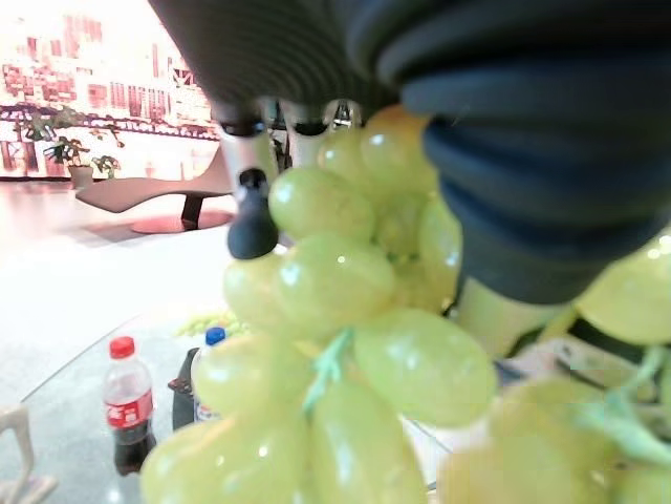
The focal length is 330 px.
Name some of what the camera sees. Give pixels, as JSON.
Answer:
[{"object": "grapes", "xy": [336, 345]}]

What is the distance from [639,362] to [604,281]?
1.55 inches

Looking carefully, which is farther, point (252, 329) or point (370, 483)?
point (252, 329)

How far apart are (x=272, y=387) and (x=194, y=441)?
0.021 m

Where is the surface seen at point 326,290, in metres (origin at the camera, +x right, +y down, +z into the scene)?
(-0.004, 0.005, 0.081)

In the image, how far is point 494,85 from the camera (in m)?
0.046

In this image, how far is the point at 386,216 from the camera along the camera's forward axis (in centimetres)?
10.5

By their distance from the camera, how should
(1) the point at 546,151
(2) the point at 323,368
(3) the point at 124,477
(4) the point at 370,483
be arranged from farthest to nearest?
1. (3) the point at 124,477
2. (2) the point at 323,368
3. (4) the point at 370,483
4. (1) the point at 546,151

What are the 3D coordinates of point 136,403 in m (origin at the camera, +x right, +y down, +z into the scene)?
(-0.292, 0.186, 0.462)

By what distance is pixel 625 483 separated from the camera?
3.08 inches

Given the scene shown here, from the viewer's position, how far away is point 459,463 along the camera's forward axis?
0.086 meters

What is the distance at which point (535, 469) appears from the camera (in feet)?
0.272

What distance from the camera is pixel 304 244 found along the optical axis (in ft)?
0.281

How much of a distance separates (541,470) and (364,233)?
7.7 cm

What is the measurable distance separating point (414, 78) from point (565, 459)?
0.320ft

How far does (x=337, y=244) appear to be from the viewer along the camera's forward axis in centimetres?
8.6

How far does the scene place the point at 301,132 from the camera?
121mm

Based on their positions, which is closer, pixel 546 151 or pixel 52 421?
pixel 546 151
